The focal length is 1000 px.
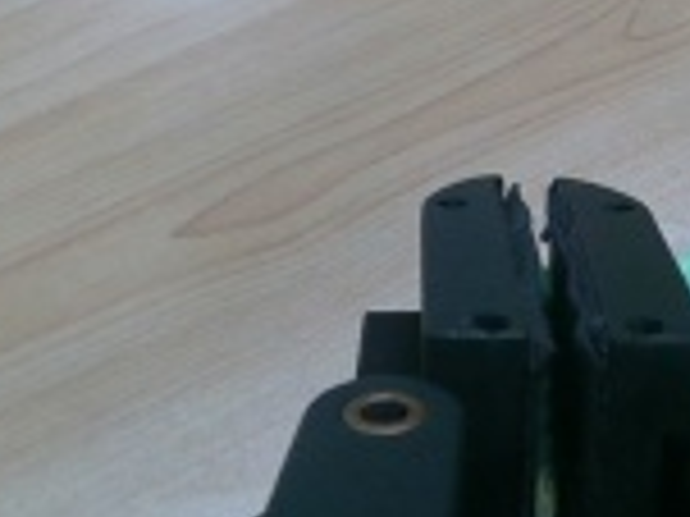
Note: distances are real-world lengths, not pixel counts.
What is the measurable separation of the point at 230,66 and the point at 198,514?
11.2 centimetres

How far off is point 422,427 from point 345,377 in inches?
5.38

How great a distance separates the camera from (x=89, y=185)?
0.778ft

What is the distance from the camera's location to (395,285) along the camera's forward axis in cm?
22.2

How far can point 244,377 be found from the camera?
8.40 inches

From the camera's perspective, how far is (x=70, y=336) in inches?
8.62

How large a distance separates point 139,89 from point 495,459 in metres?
0.184

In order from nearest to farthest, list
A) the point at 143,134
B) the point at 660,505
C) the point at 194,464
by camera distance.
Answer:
1. the point at 660,505
2. the point at 194,464
3. the point at 143,134

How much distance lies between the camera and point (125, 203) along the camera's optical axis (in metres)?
0.234

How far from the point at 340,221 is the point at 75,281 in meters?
0.059

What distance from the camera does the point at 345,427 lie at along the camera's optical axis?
77 millimetres

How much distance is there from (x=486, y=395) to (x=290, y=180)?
15.5 cm

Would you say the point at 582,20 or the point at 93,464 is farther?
the point at 582,20

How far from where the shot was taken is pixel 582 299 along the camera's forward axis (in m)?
0.092

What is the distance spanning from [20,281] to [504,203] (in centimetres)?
14.0

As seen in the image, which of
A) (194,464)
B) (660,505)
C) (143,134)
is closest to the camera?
(660,505)

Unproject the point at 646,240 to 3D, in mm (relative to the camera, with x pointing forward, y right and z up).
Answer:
(99, 31, 2)

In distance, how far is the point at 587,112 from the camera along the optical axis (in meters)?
0.244

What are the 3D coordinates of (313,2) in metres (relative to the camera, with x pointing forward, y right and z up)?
(0.262, -0.007, 0.066)

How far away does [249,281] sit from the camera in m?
0.224

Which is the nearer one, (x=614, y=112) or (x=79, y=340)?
(x=79, y=340)

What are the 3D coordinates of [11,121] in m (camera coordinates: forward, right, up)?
(0.246, -0.078, 0.032)
